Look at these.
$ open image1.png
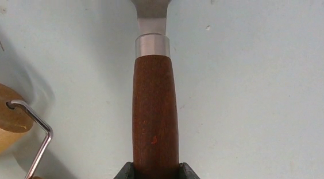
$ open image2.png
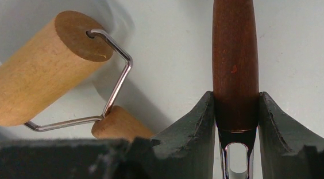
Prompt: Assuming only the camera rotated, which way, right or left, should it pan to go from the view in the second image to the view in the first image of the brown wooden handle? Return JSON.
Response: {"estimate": "right"}

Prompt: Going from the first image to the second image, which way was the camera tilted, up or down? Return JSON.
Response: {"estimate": "down"}

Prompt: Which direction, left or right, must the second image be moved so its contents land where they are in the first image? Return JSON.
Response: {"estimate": "left"}

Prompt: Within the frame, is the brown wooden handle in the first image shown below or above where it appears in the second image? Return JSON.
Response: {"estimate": "below"}

